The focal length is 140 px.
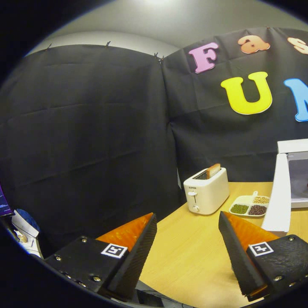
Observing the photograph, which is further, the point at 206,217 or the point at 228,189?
the point at 228,189

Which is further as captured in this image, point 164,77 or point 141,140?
point 164,77

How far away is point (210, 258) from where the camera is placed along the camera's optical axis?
0.823 feet

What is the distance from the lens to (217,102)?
769 mm

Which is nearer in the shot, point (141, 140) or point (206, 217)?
point (206, 217)

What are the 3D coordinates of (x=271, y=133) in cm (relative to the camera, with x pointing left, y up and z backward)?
(-62.9, 14.1, -55.8)

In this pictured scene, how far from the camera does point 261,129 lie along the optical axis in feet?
1.972

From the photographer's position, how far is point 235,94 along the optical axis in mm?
678

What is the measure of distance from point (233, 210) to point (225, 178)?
0.560 feet

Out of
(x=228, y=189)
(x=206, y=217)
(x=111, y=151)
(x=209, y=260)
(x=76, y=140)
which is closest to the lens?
(x=209, y=260)

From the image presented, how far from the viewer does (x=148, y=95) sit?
90.9cm

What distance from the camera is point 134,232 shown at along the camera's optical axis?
10.6 cm

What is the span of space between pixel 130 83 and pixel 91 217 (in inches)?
37.89

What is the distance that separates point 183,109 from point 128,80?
18.27 inches

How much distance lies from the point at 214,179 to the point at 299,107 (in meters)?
0.674

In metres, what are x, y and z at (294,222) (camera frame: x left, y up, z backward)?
(-0.398, -0.239, -0.200)

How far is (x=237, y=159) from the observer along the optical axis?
28.70 inches

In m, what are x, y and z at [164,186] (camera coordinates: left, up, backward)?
(-0.069, -0.249, -0.933)

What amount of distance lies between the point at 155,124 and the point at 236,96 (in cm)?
57.0

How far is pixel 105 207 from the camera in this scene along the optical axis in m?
0.705

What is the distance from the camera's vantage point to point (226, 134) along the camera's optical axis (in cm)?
76.5

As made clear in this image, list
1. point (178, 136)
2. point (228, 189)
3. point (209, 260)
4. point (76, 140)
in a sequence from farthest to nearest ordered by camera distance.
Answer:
point (178, 136) → point (76, 140) → point (228, 189) → point (209, 260)

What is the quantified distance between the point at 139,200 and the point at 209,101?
0.850m
